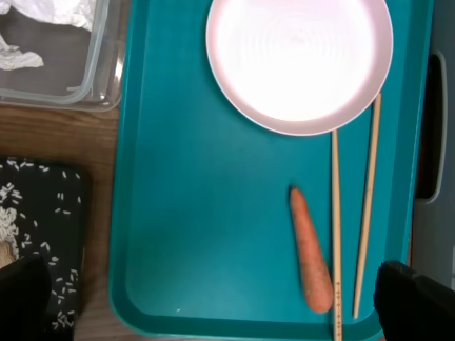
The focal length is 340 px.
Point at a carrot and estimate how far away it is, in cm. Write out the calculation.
Position in the image: (316, 283)
Opposite edges: (297, 188), (322, 312)
Size in the image = sqrt((322 - 297)**2 + (312 - 188)**2) = 126 px
Real size ~ 12.5 cm
Depth = focal length * real size / size in the image = 340 * 12.5 / 126 = 33.7 cm
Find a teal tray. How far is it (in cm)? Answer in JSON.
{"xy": [204, 274], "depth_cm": 35.0}
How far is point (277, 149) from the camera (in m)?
0.35
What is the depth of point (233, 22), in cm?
33.8
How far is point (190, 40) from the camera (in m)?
0.34
